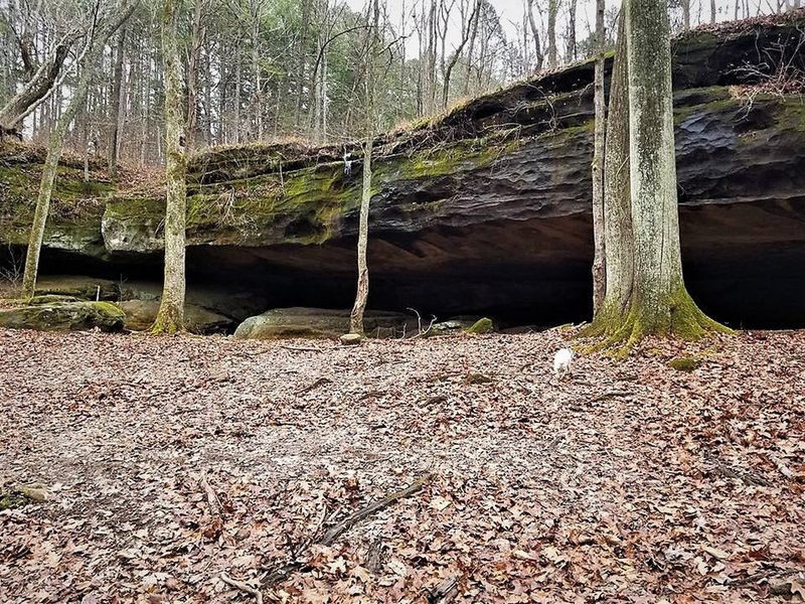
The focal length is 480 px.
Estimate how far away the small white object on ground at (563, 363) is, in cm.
644.1
